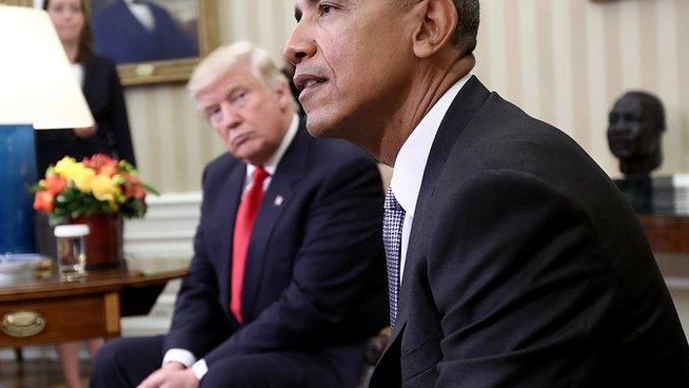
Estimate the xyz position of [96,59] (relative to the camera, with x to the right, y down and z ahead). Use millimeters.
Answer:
(-1121, -607, 4428)

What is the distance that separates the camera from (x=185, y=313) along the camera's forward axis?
9.66 ft

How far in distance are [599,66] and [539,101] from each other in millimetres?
330

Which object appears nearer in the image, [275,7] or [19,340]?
[19,340]

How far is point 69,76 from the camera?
315cm

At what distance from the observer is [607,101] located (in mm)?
4568

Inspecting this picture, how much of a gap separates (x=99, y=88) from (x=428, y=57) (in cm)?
324

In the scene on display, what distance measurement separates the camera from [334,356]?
267 cm

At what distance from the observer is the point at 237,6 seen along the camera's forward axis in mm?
5590

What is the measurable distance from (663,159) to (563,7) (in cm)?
88

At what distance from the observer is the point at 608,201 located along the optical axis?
3.84 ft

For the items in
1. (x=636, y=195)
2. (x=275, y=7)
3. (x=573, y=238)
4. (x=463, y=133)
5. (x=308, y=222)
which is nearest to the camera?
(x=573, y=238)

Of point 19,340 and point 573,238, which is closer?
point 573,238

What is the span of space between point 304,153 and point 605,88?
2196 millimetres

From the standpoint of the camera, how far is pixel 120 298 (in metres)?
3.07

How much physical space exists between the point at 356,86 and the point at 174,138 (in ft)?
14.5

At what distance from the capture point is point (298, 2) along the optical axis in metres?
1.51

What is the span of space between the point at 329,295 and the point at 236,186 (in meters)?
0.52

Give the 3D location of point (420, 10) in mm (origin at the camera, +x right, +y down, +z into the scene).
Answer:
(109, -264, 1426)

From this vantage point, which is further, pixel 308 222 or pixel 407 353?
pixel 308 222

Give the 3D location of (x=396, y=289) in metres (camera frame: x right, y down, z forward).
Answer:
(0.08, 0.15, 1.53)

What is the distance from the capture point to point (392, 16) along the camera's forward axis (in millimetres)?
1430

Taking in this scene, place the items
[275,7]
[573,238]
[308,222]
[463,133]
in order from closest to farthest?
[573,238] → [463,133] → [308,222] → [275,7]
